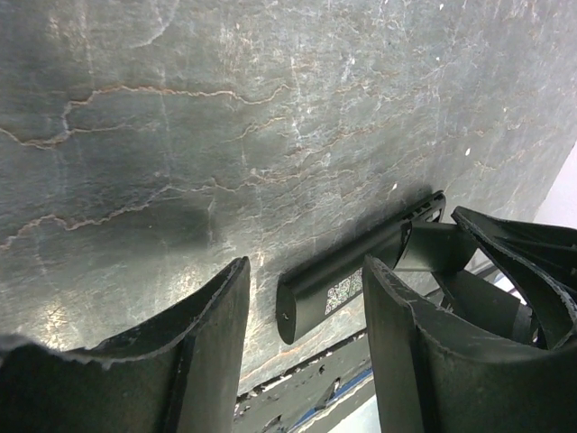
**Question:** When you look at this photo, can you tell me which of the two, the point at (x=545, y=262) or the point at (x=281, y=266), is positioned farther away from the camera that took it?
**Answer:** point at (x=545, y=262)

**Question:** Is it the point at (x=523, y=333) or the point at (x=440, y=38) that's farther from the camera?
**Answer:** point at (x=523, y=333)

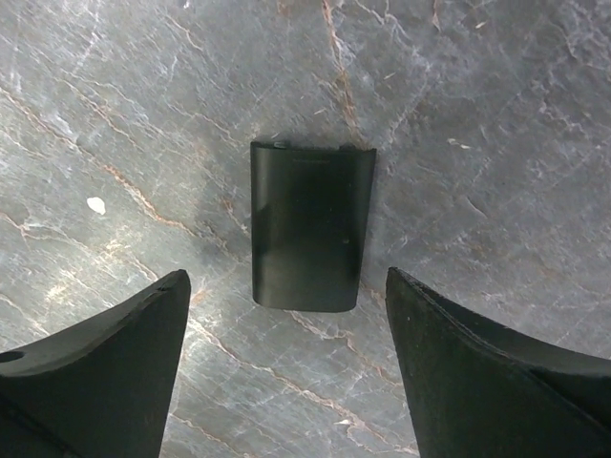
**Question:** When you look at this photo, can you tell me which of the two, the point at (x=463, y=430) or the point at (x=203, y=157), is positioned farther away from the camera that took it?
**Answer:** point at (x=203, y=157)

